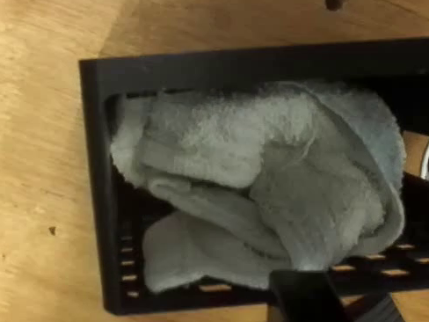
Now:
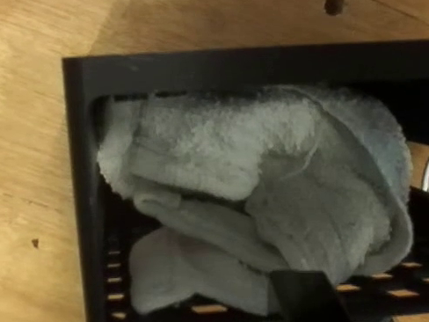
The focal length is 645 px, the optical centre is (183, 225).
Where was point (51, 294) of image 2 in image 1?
[67, 278]
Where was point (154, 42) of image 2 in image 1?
[162, 39]
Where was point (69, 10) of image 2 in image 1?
[81, 9]
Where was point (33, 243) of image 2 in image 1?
[51, 230]
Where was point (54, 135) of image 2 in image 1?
[69, 129]
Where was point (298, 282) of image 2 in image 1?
on the gripper
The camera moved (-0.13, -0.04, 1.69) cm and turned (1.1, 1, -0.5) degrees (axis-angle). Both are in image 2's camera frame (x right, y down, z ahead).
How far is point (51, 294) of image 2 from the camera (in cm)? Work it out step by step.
Match in image 1: (67, 278)
Lens distortion: small
Corrected for the turn = (67, 278) rotated by (-1.1, -1, 0.5) degrees = (55, 290)
Parallax in x = 55 - 51 = 4 px, too small to triangulate
Depth by eye ≈ 31.6 cm
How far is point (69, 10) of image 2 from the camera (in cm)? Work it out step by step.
Match in image 1: (81, 9)
Lens distortion: small
Corrected for the turn = (81, 9) rotated by (-1.1, -1, 0.5) degrees = (72, 21)
Parallax in y = 21 - 10 = 11 px
Pixels from centre = 21 - 225 = -204 px
Depth = (focal length * move down - pixels from centre * move ahead) / parallax = (645 * (-0.04) - (-204) * 1.69) / 11 = (-25.8 - (-344.76)) / 11 = 318.96 / 11 = 29.0 cm
